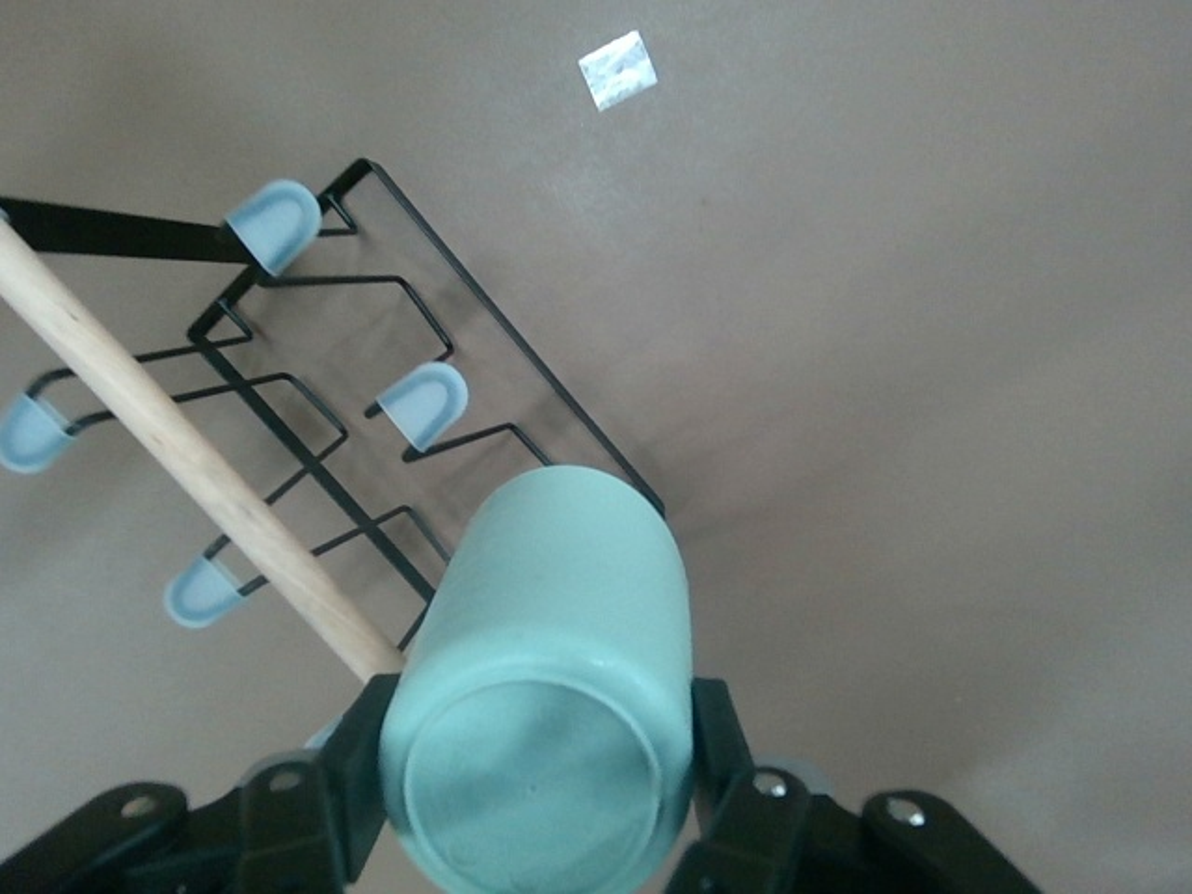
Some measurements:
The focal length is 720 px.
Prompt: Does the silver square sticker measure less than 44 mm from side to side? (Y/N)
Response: Y

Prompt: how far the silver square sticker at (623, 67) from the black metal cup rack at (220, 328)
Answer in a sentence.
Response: The vector from the silver square sticker at (623, 67) to the black metal cup rack at (220, 328) has a length of 236 mm.

